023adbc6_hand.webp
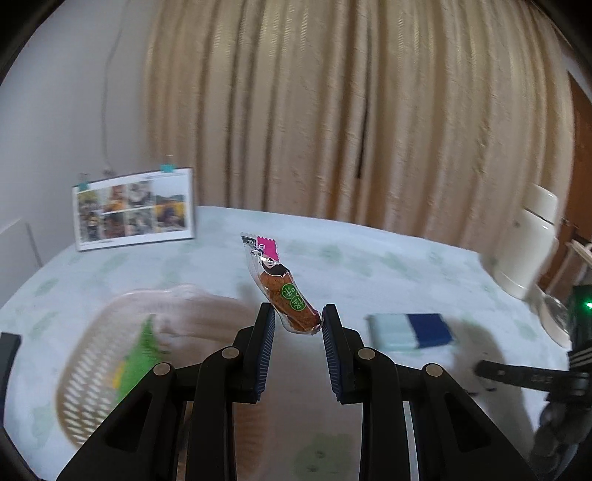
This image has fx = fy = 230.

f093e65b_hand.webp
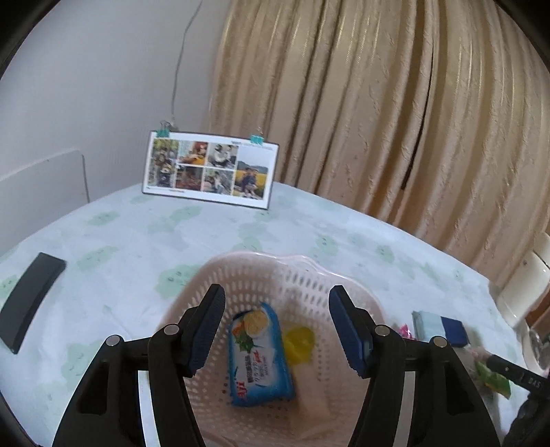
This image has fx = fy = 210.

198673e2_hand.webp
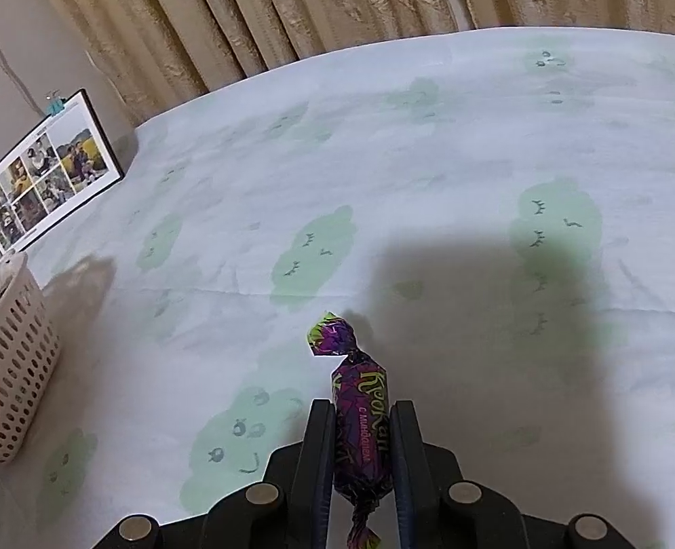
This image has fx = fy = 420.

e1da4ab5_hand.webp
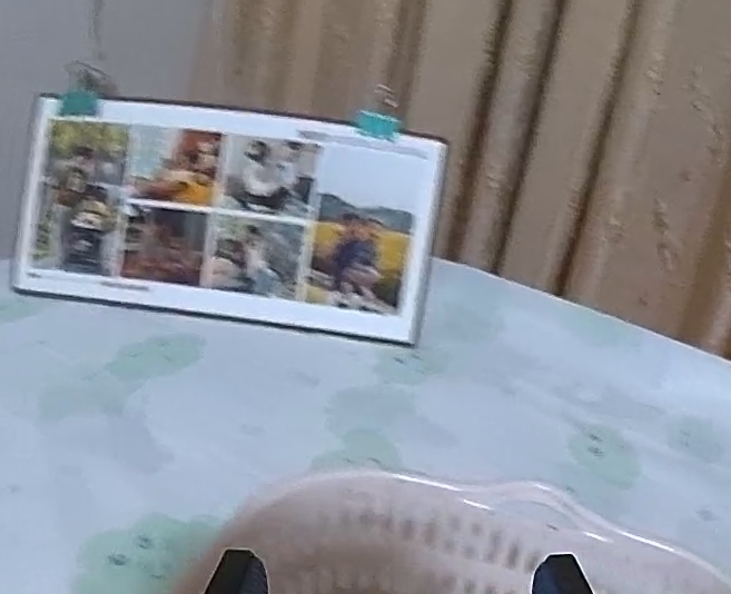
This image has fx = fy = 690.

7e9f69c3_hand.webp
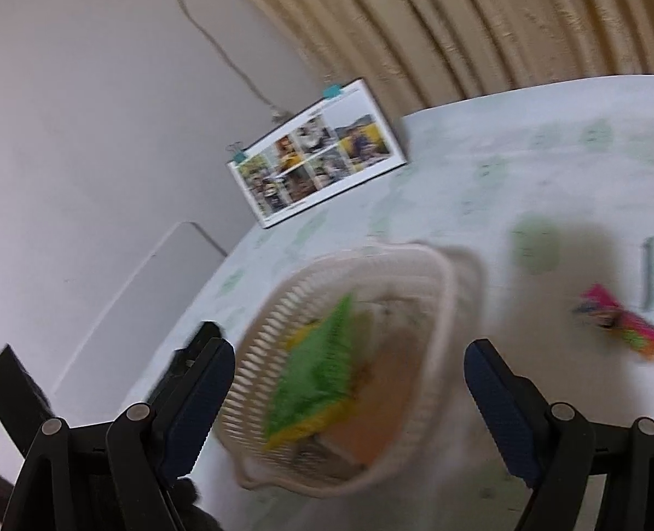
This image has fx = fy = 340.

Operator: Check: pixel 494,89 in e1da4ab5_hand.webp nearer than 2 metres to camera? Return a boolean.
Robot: True
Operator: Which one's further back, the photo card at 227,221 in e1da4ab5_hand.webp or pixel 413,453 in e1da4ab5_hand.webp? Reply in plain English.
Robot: I think the photo card at 227,221 in e1da4ab5_hand.webp.
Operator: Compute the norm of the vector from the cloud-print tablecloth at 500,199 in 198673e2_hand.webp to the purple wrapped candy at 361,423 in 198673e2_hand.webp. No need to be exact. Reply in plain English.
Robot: Around 0.14 metres.
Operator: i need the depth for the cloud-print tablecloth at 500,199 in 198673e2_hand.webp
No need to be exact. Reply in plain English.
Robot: Estimated at 0.20 metres.
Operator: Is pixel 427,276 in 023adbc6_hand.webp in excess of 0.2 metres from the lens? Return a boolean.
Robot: True
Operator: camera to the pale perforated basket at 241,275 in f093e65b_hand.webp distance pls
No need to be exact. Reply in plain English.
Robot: Somewhere near 0.20 metres.
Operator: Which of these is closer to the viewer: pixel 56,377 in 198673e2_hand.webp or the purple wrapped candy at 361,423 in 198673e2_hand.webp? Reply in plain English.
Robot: The purple wrapped candy at 361,423 in 198673e2_hand.webp.
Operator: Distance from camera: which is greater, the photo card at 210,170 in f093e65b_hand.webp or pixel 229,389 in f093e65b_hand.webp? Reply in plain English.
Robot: The photo card at 210,170 in f093e65b_hand.webp, it's more distant.
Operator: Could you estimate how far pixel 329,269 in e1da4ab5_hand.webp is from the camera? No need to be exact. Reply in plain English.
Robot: 0.46 metres from the camera.
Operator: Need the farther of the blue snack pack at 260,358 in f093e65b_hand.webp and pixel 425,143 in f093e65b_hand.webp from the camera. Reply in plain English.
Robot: It would be pixel 425,143 in f093e65b_hand.webp.
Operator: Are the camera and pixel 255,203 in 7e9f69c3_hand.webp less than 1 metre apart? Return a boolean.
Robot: True
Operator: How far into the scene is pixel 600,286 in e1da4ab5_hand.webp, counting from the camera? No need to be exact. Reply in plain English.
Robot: Depth: 0.89 metres.
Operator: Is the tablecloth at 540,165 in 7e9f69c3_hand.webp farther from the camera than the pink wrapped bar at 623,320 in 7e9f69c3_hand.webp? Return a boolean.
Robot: True
